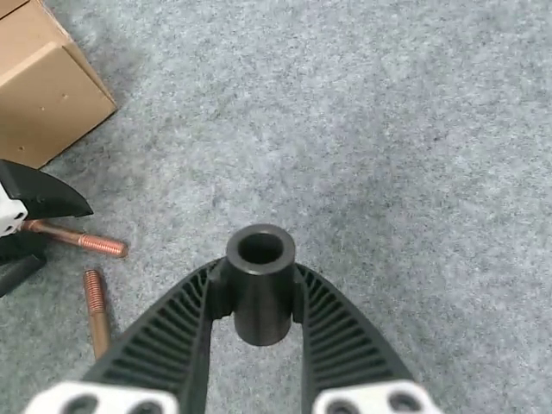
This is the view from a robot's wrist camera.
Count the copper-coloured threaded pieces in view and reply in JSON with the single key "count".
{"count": 2}

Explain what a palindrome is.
A palindrome is a word or phrase that reads the same forwards and backwards, such as "level".

Please report the distance between the lens and the point at [413, 223]. (in cm) Leave out the unit.
22.9

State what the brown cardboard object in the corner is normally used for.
It is a box, normally used for storing or shipping things.

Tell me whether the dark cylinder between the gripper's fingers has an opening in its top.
Yes, the dark cylinder has a round opening in its top.

